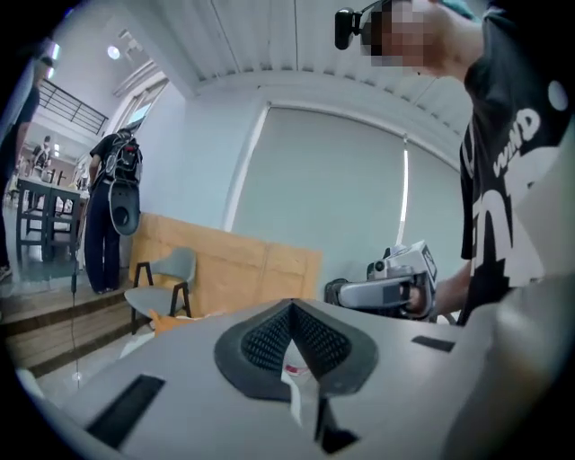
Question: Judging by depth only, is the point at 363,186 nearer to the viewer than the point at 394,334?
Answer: no

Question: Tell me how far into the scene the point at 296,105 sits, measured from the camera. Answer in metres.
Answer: 1.23

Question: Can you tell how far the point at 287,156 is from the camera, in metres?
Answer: 1.25

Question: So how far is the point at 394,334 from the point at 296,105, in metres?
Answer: 1.89

